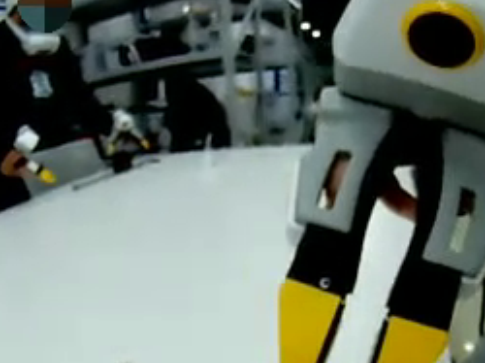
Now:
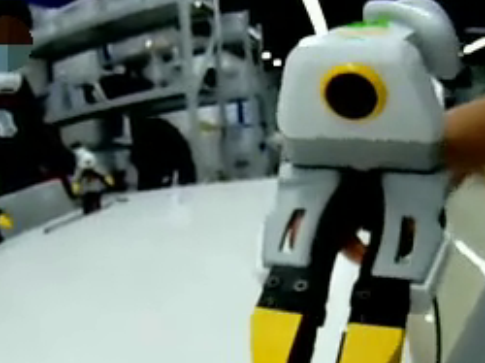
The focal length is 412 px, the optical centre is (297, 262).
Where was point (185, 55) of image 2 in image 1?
[223, 21]
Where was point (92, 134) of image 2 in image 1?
[126, 97]
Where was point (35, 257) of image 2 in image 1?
[63, 215]
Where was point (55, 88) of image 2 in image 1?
[89, 50]
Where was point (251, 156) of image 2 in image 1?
[286, 124]
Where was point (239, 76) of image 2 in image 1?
[277, 45]
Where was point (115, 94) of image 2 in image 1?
[150, 57]
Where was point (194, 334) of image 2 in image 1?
[219, 294]
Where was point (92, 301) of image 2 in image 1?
[115, 258]
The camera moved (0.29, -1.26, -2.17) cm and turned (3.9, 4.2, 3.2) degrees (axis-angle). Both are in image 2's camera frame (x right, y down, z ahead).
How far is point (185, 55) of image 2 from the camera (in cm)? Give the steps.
Match in image 1: (223, 21)
Lens distortion: too large to triangulate
Estimated depth ≈ 191.8 cm
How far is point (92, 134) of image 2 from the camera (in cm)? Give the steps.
Match in image 1: (126, 97)
Lens distortion: too large to triangulate
Estimated depth ≈ 281.1 cm
